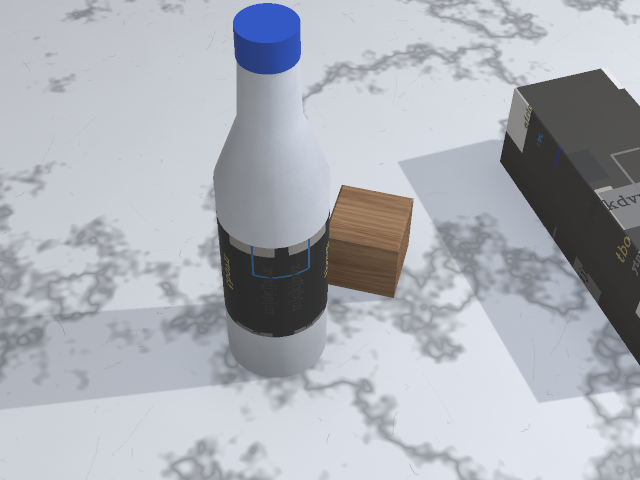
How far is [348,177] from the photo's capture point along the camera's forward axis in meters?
0.706

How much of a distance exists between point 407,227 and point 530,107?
11.8 centimetres

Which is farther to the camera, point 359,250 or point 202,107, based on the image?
point 202,107

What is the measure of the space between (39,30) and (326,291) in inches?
15.71

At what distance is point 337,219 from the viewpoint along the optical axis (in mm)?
613

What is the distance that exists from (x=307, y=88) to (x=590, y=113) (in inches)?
8.88

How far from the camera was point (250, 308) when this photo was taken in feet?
1.791

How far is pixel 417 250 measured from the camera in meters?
0.660

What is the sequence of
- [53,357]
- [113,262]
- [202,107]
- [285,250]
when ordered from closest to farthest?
[285,250] < [53,357] < [113,262] < [202,107]

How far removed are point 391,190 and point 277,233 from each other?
0.215 meters

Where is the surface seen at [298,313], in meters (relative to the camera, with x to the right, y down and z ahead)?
(-0.012, 0.041, 0.550)

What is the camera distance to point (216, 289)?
0.635 m

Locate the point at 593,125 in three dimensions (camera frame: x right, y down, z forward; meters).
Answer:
(0.176, -0.074, 0.641)

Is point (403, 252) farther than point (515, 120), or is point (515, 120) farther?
point (515, 120)

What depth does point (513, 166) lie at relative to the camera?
69.8 centimetres

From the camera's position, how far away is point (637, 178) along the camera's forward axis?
1.997ft

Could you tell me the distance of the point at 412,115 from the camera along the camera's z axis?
75.2cm
